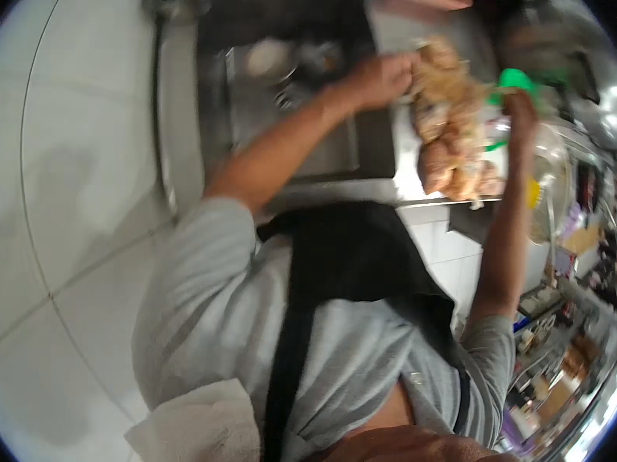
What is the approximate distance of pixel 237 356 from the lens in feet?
0.448

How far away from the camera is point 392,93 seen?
0.948 feet

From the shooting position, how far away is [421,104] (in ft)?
1.351

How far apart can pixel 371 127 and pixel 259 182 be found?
56.1cm

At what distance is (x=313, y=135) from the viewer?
1.016 ft

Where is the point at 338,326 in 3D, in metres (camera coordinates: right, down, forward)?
(0.023, 0.072, 0.168)

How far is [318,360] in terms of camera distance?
0.145 meters

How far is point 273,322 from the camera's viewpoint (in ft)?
0.526

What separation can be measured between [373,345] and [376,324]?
0.069 feet

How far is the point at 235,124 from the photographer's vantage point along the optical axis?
695mm

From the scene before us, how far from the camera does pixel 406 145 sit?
0.452 metres

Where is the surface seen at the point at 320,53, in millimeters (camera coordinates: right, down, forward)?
(37, -494, 526)

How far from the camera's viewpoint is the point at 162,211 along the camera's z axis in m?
0.451

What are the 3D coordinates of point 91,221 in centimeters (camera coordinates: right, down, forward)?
(-38.7, -1.9, 29.2)

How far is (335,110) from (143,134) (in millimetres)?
420
